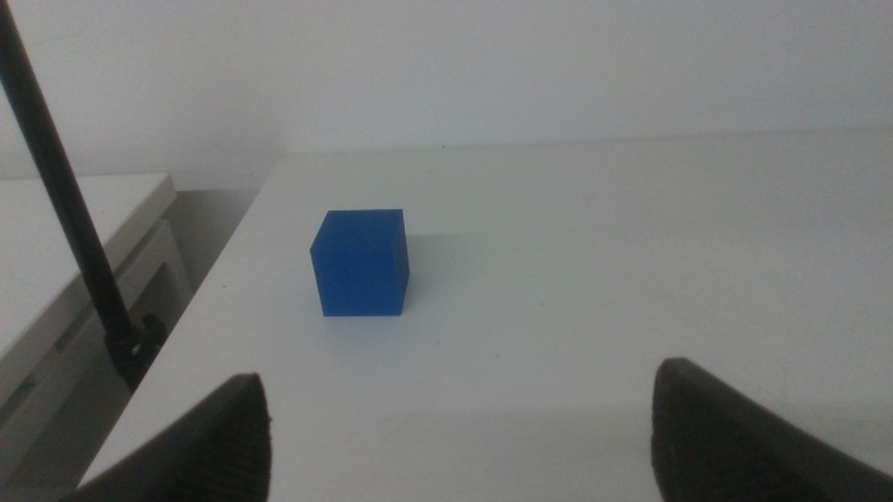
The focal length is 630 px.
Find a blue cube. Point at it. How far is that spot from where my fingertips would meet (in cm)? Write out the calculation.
Where the fingertips would meet: pixel (467, 415), depth ~ 11.9 cm
Blue cube: pixel (357, 250), depth ~ 36.2 cm
Ahead = object depth - fingertip depth = 36.2 - 11.9 = 24.3 cm
Right of the fingertips ~ -5.4 cm
Down from the fingertips ~ -3.2 cm
Total distance = sqrt(ahead**2 + right**2 + down**2) = sqrt(24.3**2 + (-5.4)**2 + (-3.2)**2) = 25.1 cm
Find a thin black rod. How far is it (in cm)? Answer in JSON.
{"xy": [17, 71], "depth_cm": 36.8}
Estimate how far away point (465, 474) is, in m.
0.287
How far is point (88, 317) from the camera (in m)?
0.466
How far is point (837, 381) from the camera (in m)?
0.322
